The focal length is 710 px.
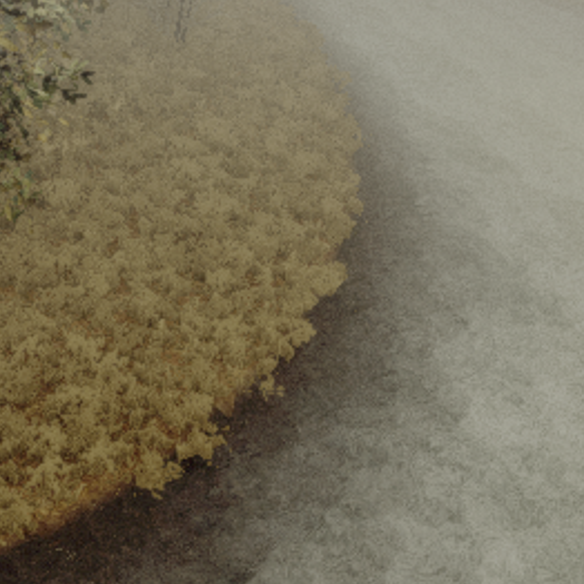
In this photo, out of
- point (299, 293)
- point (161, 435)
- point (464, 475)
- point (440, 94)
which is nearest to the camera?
point (161, 435)

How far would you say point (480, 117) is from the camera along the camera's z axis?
79.9ft

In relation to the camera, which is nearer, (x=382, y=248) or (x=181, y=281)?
(x=181, y=281)

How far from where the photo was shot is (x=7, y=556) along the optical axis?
9084 mm

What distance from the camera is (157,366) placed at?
1151 centimetres

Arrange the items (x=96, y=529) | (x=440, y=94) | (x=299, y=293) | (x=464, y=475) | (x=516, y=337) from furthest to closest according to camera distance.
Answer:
(x=440, y=94), (x=516, y=337), (x=299, y=293), (x=464, y=475), (x=96, y=529)

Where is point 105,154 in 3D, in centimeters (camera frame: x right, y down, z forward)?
(-354, -272, 1573)

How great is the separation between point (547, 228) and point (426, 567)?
12016 millimetres

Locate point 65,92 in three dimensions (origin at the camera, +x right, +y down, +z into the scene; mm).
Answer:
(-2869, -2634, 10609)

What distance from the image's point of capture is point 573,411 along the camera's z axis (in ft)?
44.1

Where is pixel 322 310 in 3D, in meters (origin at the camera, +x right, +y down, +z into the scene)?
(0.66, 0.38, 13.87)

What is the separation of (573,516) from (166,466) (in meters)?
6.67

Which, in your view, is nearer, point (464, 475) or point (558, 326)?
point (464, 475)

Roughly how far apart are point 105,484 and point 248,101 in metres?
12.1

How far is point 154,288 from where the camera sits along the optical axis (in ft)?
43.4

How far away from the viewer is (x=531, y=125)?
2525 cm

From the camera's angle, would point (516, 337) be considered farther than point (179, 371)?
Yes

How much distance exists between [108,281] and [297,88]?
414 inches

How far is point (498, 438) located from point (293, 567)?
185 inches

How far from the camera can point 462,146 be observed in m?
21.9

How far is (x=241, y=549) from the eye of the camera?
9.70m

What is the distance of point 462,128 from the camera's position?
2303 centimetres

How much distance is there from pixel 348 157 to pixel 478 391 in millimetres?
8200
